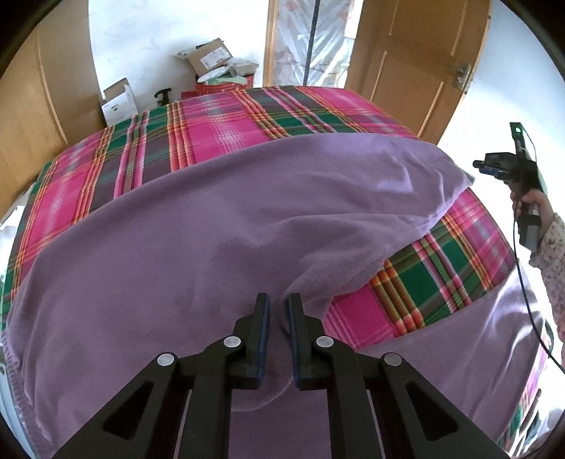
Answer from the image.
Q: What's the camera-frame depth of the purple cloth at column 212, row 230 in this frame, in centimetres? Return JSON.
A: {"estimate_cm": 16.5}
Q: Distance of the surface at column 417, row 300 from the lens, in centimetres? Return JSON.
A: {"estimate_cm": 15.8}
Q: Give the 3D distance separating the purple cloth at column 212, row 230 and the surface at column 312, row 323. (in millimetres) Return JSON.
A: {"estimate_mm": 108}
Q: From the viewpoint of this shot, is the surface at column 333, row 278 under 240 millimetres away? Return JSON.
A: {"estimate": true}
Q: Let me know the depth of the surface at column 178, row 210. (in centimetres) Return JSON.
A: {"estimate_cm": 17.4}
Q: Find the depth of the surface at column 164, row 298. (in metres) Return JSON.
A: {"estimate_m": 0.133}
